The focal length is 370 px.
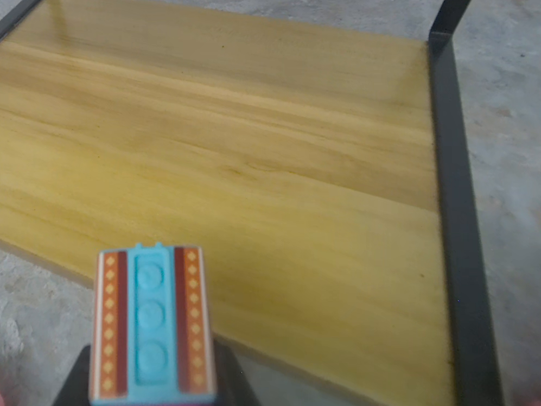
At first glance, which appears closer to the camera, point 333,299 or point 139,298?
point 139,298

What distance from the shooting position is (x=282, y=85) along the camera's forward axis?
21.6cm

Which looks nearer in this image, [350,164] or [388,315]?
[388,315]

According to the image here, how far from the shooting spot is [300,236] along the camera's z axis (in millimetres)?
167

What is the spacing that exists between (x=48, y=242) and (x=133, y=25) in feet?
0.527

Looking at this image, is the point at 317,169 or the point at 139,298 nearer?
the point at 139,298

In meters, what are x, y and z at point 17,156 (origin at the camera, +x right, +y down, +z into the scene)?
(-0.131, -0.021, 0.163)

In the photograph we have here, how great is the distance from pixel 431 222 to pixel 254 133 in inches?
3.27

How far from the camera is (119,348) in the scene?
0.228 feet

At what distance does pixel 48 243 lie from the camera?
143 mm

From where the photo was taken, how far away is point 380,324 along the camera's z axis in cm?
15.5

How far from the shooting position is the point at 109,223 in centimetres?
15.3

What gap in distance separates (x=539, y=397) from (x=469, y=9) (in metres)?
0.236

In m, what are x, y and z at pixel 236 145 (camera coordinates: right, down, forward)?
(-0.018, -0.027, 0.188)

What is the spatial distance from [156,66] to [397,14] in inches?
7.07

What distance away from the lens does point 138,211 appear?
0.159 m

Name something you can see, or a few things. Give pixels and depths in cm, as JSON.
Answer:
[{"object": "toy vehicle", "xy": [151, 323], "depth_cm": 7.2}]

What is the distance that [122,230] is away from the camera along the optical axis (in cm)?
15.3
